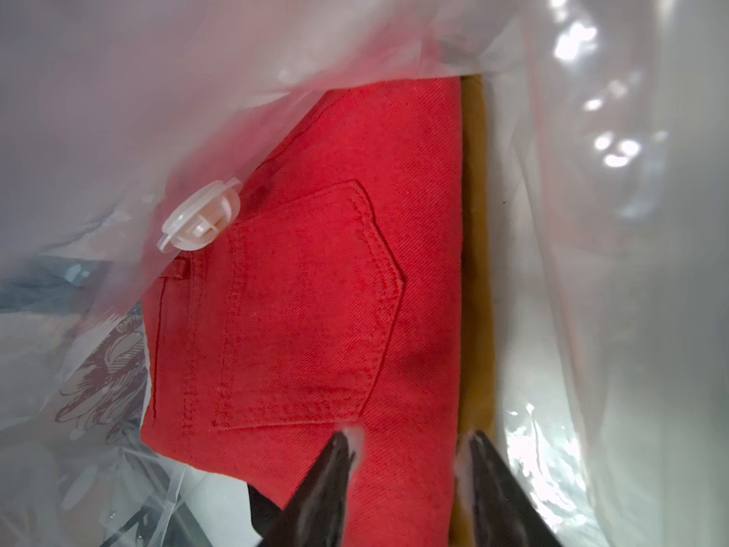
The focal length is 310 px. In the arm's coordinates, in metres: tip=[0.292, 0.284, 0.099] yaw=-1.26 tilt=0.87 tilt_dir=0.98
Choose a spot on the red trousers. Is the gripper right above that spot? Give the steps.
Red trousers: at (334, 284)
Going straight down, the gripper lands at: (503, 397)
Error right in the picture ≈ -0.058 m
Error up in the picture ≈ 0.053 m
Picture right, in the arm's axes = (cos(yaw), sin(yaw)) = (cos(-1.26), sin(-1.26)) = (0.306, -0.952)
Picture up, in the arm's axes = (-sin(yaw), cos(yaw)) = (0.952, 0.306)
Move = error right × picture right + error up × picture up = -0.058 × (0.306, -0.952) + 0.053 × (0.952, 0.306) = (0.033, 0.071) m
New position = tip + move = (0.292, 0.284) + (0.033, 0.071) = (0.325, 0.355) m
Distance to move = √(0.033² + 0.071²) = 0.078 m
Lined up (within 0.02 m)? 0.078 ≥ 0.02, so no
